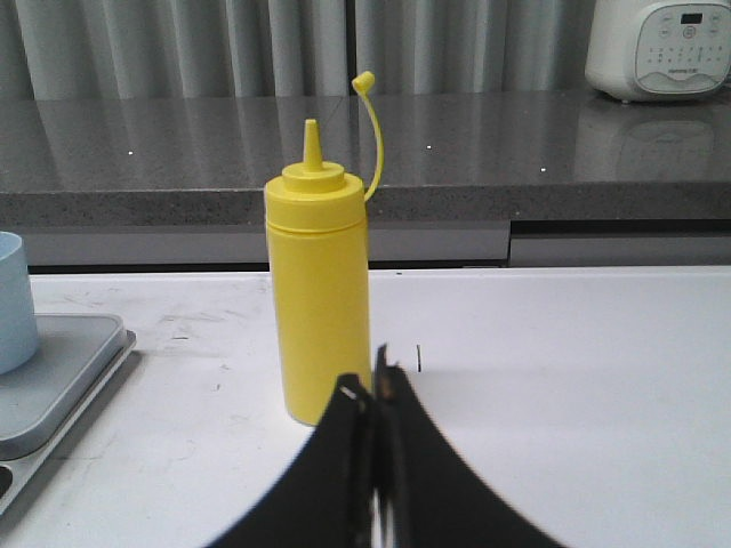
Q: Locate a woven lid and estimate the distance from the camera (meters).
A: woven lid not found
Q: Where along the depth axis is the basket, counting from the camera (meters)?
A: no basket visible
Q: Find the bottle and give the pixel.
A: (318, 291)
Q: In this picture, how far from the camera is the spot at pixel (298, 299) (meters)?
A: 0.337 meters
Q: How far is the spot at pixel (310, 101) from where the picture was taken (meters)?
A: 1.078 meters
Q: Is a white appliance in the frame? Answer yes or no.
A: yes
